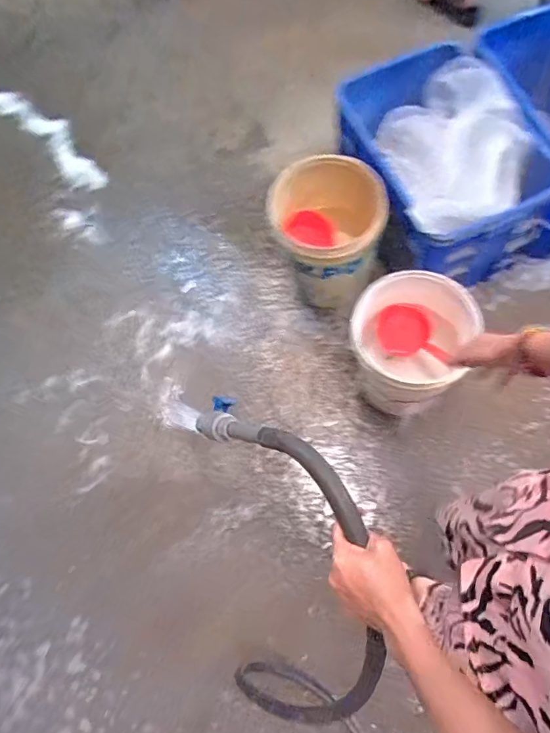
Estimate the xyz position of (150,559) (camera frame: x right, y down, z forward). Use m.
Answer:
(-0.345, 0.548, 1.324)

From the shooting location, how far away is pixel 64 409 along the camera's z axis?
4.968 feet

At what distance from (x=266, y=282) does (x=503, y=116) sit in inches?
31.67

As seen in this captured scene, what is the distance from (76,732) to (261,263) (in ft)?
4.586

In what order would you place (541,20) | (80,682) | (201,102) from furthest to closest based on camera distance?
(201,102)
(541,20)
(80,682)

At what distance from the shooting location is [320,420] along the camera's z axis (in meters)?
1.373

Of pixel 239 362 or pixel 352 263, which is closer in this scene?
pixel 352 263

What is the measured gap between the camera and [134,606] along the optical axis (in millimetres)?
1274

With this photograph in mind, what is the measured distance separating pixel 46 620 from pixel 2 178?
164.1 cm

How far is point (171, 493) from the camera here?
1.378m

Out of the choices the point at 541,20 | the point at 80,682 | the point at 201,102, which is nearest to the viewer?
the point at 80,682

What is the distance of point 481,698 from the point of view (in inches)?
13.43

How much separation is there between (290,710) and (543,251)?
139.7cm

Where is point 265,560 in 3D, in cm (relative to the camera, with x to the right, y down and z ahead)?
(-2.2, 52.9, 124.5)

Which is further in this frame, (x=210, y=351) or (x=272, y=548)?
(x=210, y=351)

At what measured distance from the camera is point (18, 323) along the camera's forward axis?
1708 millimetres

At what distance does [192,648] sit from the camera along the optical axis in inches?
47.65

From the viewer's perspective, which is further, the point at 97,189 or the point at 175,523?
the point at 97,189

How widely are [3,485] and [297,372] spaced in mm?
943

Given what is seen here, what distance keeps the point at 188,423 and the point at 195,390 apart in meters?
0.633

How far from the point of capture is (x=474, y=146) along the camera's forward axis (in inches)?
47.88

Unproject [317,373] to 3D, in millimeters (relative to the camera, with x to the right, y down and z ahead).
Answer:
(135, 25, 1449)

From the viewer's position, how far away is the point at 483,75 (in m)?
1.283
